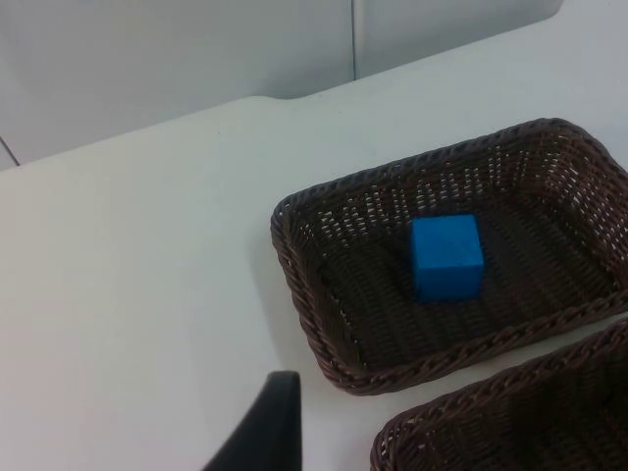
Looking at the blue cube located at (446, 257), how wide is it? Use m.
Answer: Approximately 0.055 m.
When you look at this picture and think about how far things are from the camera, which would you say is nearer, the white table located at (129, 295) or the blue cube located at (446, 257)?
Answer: It looks like the blue cube is nearer.
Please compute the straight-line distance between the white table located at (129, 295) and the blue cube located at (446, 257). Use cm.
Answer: That's roughly 28.5 cm.
